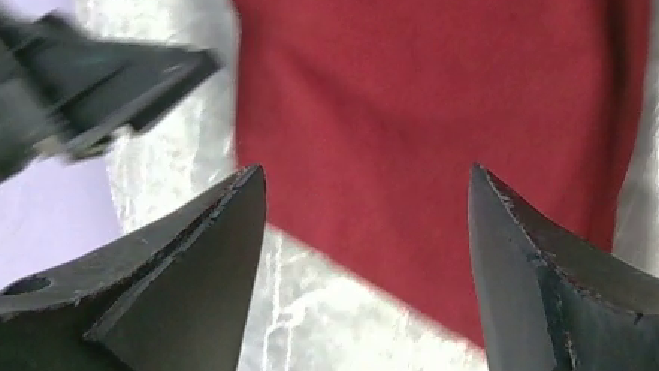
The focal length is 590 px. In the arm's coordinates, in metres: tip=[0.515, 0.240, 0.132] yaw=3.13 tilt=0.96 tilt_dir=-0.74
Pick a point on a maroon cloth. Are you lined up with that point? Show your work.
Maroon cloth: pixel (444, 18)
Where the gripper would land if lowered straight down: (564, 105)
Gap right in the image ~ -0.060 m
Gap up in the image ~ 0.023 m
Image right, in the arm's axes = (cos(yaw), sin(yaw)) = (cos(3.13), sin(3.13)) = (-1.000, 0.012)
Image up, in the arm's axes = (-sin(yaw), cos(yaw)) = (-0.012, -1.000)
Move = gap right * image right + gap up * image up = -0.060 * (-1.000, 0.012) + 0.023 * (-0.012, -1.000) = (0.060, -0.024) m
Target = tip + move = (0.515, 0.240) + (0.060, -0.024) = (0.575, 0.216) m
Distance to move = sqrt(0.060**2 + (-0.024)**2) = 0.065 m
Lined up (within 0.02 m)? 0.065 >= 0.02, so no
